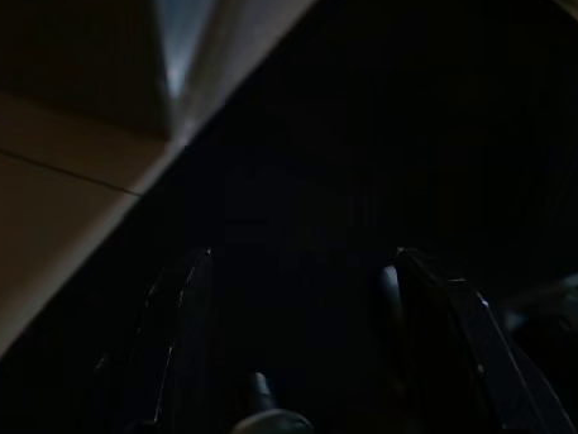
How far does the point at (43, 168) lie from the point of view of this shot? (in centimetres) Round it. -> 62 cm
In terms of depth, which comes first from the camera: the point at (167, 180) or the point at (151, 319)? -> The point at (151, 319)
In the actual world, the point at (43, 168) is how far from the point at (486, 366)? (in centimetres) Round it. -> 64 cm
What depth would a depth sensor at the camera report for the point at (104, 258)? (in centimetres) Round it. -> 61 cm
I'd like the distance from the camera to the point at (206, 93). (in centimetres) Round it. -> 67 cm
Depth of the point at (218, 28) from the viewer? (in centimetres) Round it. -> 69 cm
Find the real distance, not the image one, between the point at (151, 319) and the point at (218, 28). (in centimetres) Round it. -> 67 cm
I want to know how far the point at (486, 366) is from the camera. (in centimetres) Round it. -> 7 cm
